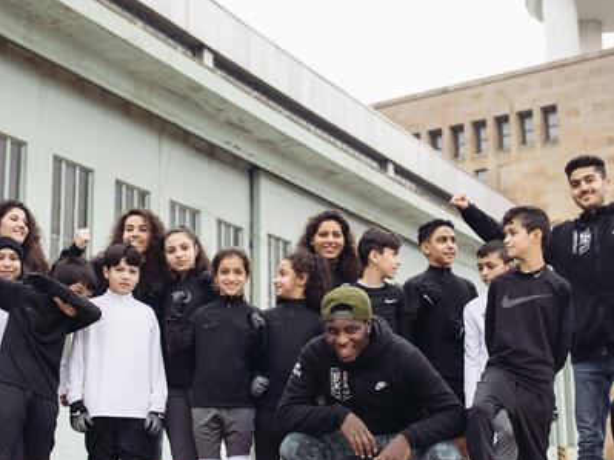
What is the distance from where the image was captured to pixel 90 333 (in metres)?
5.54

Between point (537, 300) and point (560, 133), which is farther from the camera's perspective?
point (560, 133)

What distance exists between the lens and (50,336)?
5254 millimetres

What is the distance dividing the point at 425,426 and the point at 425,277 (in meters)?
1.69

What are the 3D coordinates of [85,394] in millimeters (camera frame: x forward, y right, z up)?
(5444, -1210, -898)

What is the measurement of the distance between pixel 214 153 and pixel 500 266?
18.7m

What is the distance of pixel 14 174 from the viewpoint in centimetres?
1872

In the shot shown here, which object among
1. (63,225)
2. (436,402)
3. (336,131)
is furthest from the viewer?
(336,131)

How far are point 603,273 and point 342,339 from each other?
1850 millimetres

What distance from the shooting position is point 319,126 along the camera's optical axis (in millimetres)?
29230

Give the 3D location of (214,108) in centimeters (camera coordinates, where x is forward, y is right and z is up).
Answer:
(2326, -212, 279)

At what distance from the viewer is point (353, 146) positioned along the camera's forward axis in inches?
1233

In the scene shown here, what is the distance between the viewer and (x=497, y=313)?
510cm

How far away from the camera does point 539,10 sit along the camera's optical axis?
60822 millimetres

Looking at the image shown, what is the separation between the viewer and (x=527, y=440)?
4.81 meters

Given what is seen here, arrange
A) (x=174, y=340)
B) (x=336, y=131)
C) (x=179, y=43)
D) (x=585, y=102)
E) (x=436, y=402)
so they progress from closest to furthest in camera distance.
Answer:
1. (x=436, y=402)
2. (x=174, y=340)
3. (x=179, y=43)
4. (x=336, y=131)
5. (x=585, y=102)

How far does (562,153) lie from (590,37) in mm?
16521

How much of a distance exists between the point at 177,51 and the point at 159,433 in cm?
1645

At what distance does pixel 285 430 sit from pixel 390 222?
90.6 ft

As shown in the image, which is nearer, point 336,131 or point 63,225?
point 63,225

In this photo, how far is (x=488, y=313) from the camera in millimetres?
5192

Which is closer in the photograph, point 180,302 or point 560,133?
point 180,302

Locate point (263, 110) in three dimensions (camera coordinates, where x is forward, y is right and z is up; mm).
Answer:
(24184, -1030, 2861)
